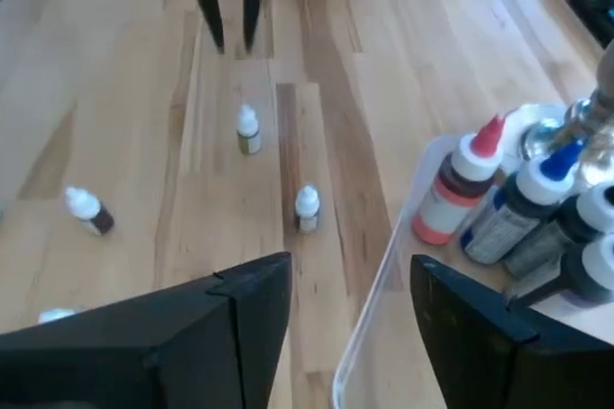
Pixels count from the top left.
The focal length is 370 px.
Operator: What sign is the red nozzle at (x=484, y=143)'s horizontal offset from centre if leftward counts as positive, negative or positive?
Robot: negative
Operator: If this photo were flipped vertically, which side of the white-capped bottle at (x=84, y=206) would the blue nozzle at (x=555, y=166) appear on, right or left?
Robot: right
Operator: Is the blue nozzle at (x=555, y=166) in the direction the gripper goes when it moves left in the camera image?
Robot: no
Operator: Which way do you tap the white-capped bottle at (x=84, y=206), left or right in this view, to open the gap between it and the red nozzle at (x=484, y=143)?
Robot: left
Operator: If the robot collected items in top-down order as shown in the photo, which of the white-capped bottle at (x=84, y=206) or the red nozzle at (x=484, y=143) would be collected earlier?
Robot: the red nozzle
